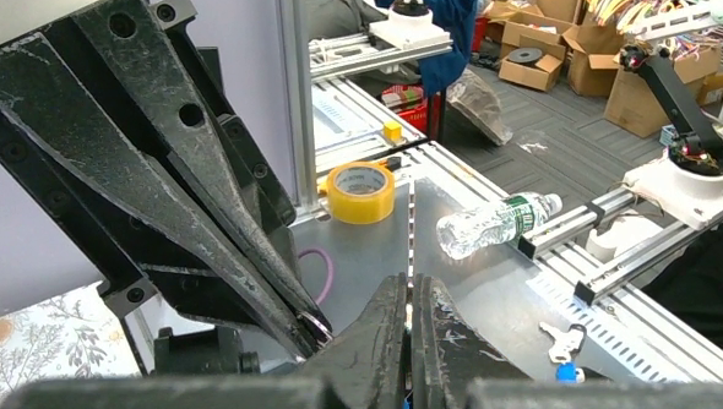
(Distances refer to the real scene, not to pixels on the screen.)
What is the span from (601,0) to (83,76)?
11.304 ft

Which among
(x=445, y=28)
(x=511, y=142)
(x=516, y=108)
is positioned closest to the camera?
(x=445, y=28)

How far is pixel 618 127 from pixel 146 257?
295.1 cm

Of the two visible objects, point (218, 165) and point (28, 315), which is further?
point (28, 315)

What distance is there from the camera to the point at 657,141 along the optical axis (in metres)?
2.61

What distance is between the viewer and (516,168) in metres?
2.38

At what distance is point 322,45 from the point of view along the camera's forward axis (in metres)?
1.32

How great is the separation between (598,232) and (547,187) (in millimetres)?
1541

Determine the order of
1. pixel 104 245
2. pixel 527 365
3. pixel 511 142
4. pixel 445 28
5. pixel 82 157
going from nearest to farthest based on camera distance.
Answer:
pixel 82 157 → pixel 104 245 → pixel 527 365 → pixel 445 28 → pixel 511 142

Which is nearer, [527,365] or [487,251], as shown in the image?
[527,365]

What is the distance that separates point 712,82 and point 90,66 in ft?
11.48

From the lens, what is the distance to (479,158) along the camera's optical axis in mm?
2435

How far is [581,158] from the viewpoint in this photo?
96.45 inches

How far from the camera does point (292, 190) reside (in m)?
0.84

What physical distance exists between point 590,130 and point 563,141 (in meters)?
0.21

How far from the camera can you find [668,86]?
0.75 m

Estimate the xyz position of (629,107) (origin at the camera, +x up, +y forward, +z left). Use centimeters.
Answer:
(52.0, 266.3, -142.5)

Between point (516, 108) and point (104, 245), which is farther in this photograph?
point (516, 108)

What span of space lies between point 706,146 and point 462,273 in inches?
17.42

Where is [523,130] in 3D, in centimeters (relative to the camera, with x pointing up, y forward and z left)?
(38.3, 265.8, -84.3)

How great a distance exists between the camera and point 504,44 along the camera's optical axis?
11.111 feet

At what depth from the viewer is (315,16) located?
137.0cm

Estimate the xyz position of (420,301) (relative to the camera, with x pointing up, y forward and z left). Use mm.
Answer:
(-22, 120, -14)
